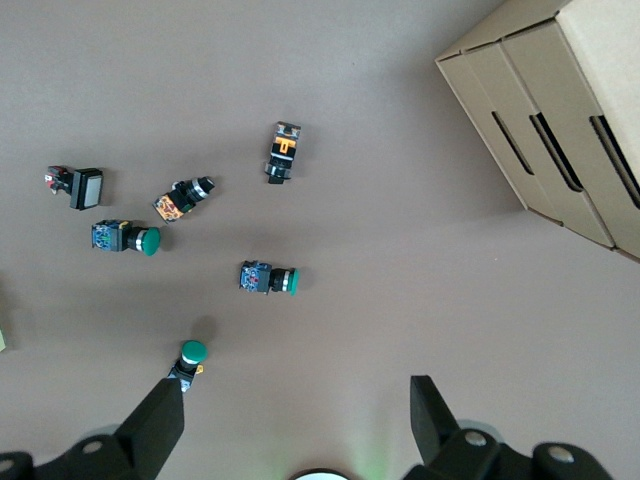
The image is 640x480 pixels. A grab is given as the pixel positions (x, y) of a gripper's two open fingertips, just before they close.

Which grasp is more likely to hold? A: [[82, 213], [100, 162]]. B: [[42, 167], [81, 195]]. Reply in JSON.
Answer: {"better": "A", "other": "finger_hits_object"}

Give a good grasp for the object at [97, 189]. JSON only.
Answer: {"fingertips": [[41, 171], [109, 186]]}

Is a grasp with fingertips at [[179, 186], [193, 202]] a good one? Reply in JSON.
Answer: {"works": false, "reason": "too_narrow"}

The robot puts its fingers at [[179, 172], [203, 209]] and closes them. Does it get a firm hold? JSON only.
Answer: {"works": true}

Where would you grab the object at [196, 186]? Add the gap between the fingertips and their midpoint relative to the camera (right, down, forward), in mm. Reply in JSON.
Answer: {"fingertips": [[170, 177], [201, 210]], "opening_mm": 57, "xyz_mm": [-179, -62, 508]}

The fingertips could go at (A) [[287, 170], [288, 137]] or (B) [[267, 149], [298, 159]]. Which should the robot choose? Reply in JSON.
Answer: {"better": "B", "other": "too_narrow"}

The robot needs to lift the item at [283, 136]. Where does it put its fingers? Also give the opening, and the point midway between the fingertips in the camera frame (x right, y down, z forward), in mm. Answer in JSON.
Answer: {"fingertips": [[264, 149], [302, 158]], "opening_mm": 49, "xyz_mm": [-50, -111, 493]}

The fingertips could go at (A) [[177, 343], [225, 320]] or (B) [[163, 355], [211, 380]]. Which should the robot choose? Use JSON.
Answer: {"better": "B", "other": "slips"}

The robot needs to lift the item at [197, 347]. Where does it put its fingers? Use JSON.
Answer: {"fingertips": [[175, 350], [212, 367]]}

